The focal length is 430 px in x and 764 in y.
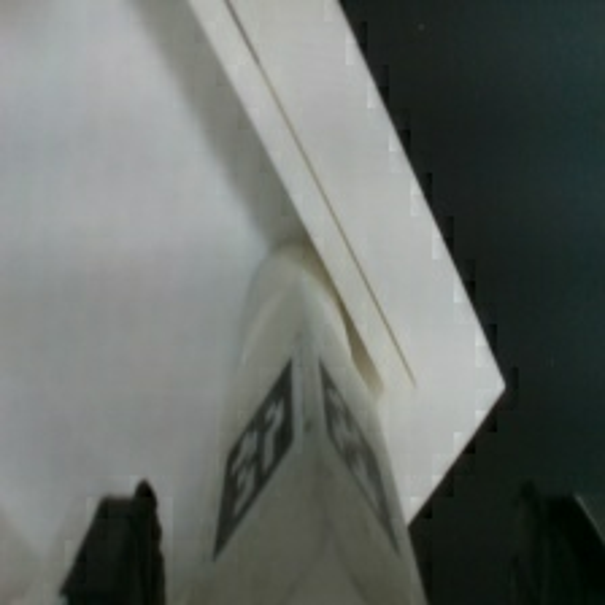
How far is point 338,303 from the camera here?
0.128m

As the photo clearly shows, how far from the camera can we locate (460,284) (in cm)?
12.4

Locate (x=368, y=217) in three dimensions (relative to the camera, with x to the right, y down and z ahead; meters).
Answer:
(0.017, -0.013, 0.118)

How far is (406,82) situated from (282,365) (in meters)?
0.076

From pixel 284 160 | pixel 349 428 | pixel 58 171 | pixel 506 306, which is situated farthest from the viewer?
pixel 506 306

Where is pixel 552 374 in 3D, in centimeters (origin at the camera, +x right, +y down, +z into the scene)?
(9.4, 1.6, 16.4)

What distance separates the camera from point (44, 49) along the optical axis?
0.128m

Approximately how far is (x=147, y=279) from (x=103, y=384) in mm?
27

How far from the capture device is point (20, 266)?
0.139 metres

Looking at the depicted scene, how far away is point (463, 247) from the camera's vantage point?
0.498 feet

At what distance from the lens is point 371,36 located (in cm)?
13.6

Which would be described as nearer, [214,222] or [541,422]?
[214,222]

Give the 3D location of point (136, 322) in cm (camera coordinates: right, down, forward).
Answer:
(-5.8, 0.5, 14.5)

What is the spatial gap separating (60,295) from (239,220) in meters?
0.060

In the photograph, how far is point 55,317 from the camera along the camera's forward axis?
14.3 cm

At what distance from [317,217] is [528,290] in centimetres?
8.9

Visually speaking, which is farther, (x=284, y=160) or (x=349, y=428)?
(x=284, y=160)

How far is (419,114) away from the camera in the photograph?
0.467 ft

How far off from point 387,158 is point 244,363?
5.1cm

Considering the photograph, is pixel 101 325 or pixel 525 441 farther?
pixel 525 441

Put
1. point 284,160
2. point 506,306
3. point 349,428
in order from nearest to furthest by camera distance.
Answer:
point 349,428
point 284,160
point 506,306

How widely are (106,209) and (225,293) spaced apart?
1.58 inches

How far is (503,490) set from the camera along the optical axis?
172mm
